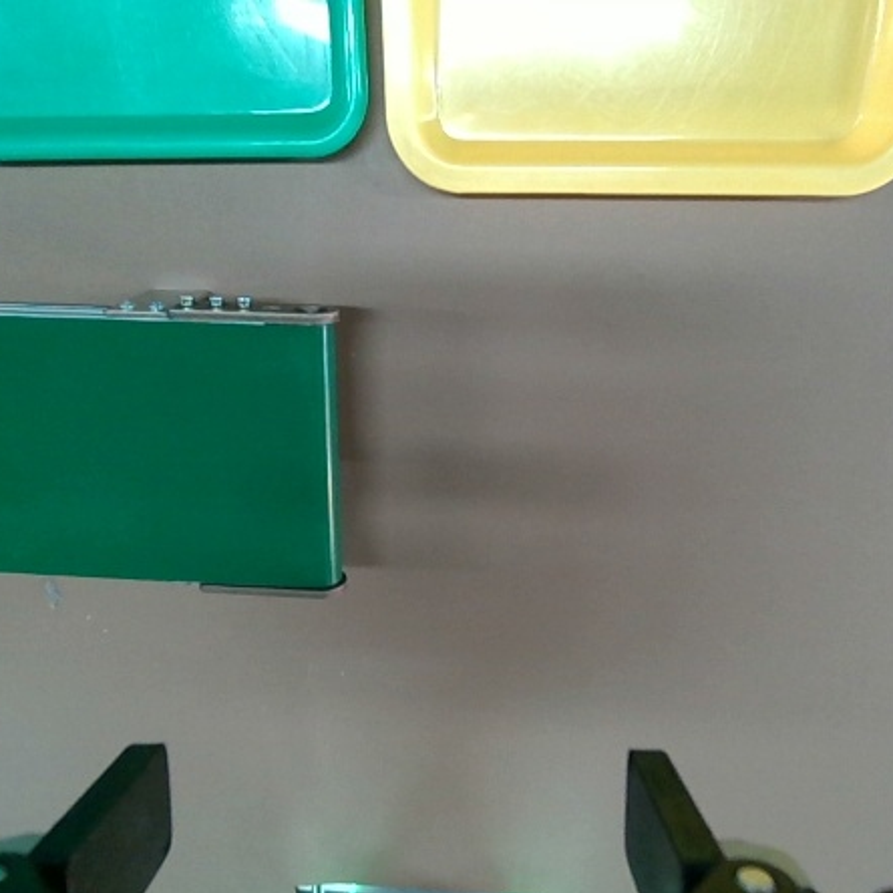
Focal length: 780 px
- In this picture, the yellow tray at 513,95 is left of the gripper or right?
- I'm going with right.
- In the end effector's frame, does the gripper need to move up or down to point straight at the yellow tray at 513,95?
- You'd move up.
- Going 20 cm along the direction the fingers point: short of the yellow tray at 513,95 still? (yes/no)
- Yes
